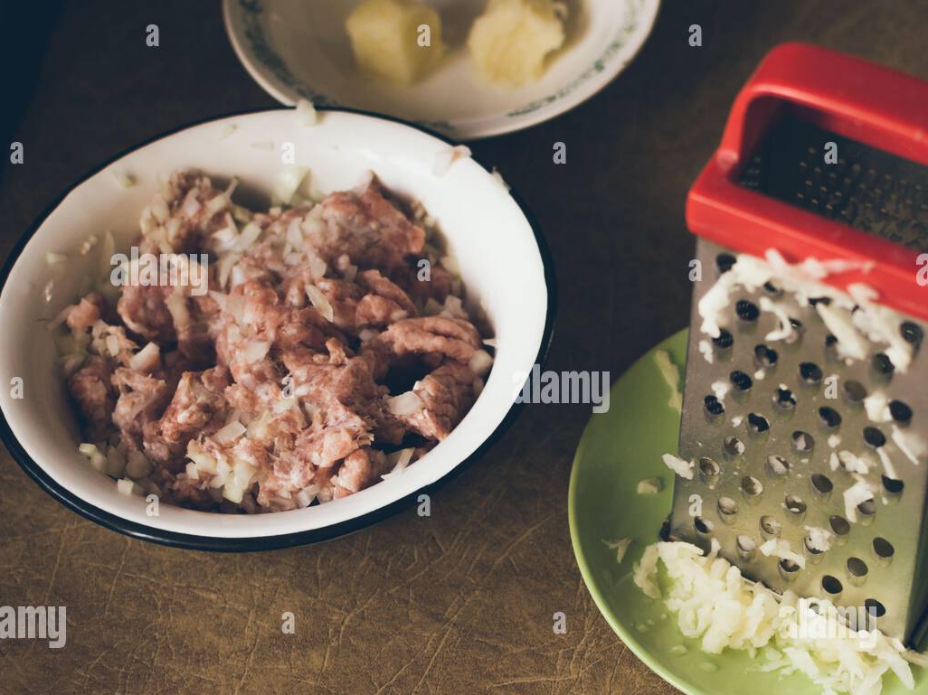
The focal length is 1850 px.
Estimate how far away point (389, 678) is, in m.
0.724
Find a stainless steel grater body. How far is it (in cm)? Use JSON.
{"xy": [823, 427], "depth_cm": 63.9}
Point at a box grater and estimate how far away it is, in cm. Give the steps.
Location: (849, 335)
Opposite edges: (835, 603), (863, 62)
Apparent span = sqrt((863 - 835)^2 + (603 - 62)^2) = 542 px
Actual span ≈ 18.0 cm
Distance from the camera = focal length * actual span / apparent span = 1850 * 18.0 / 542 = 61.4 cm
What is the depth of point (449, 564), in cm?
75.2
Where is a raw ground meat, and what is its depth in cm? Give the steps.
Location: (274, 352)
Opposite edges: (70, 387), (468, 320)
Apparent span = sqrt((468 - 70)^2 + (387 - 320)^2) = 404 px
Actual span ≈ 16.4 cm
Distance from the camera = focal length * actual span / apparent span = 1850 * 16.4 / 404 = 75.1 cm
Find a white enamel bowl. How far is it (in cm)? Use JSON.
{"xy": [254, 161], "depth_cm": 80.7}
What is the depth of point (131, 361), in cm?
75.6
